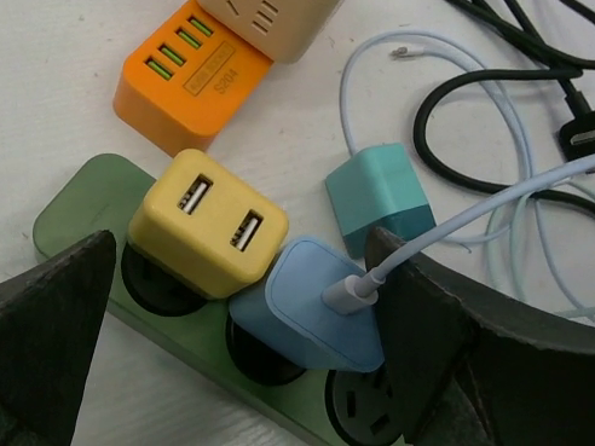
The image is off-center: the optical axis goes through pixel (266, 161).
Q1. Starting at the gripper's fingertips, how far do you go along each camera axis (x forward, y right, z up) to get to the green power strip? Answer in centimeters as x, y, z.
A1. (2.3, -5.1, 1.2)

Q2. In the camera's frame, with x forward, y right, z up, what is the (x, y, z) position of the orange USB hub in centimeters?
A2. (20.0, -3.3, 3.5)

